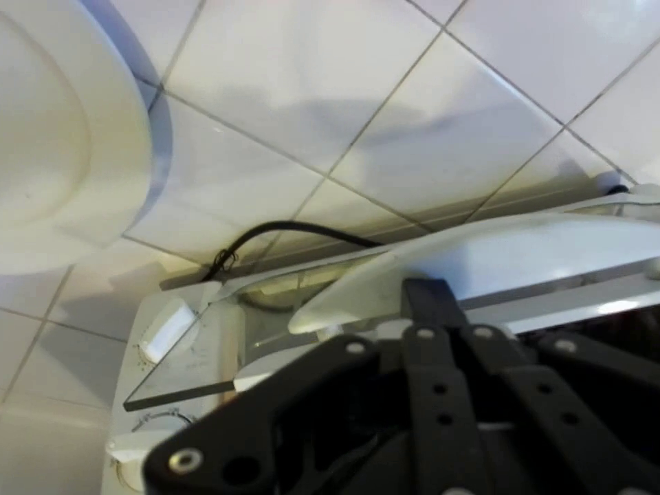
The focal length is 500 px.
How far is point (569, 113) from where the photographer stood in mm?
315

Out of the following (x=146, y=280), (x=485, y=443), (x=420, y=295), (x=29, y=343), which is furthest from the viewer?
(x=29, y=343)

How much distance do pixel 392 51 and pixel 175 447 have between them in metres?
0.242

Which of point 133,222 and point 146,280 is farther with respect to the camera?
point 146,280

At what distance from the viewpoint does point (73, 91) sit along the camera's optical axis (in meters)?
0.258

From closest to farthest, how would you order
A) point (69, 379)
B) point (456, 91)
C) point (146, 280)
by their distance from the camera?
1. point (456, 91)
2. point (146, 280)
3. point (69, 379)

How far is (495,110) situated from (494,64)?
2.9 centimetres

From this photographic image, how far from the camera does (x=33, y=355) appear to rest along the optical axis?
1.384ft

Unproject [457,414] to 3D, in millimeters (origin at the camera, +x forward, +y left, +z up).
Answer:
(90, -23, -30)

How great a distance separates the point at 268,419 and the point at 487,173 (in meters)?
0.285

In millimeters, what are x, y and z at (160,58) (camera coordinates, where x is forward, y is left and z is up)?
(264, 88, 98)

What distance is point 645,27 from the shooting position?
0.927ft

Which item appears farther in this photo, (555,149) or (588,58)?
(555,149)

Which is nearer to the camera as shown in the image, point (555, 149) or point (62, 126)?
point (62, 126)

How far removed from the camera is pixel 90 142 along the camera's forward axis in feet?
0.910

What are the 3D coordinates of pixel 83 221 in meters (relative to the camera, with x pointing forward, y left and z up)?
(0.306, 0.148, 0.016)

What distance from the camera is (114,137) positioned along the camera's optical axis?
0.273 meters

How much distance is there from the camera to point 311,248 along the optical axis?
0.370 m

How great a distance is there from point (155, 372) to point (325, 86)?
7.53 inches

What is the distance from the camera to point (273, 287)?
33.4 cm

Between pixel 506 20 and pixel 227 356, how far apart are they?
24.4 centimetres

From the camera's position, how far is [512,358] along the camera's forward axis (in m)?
0.116
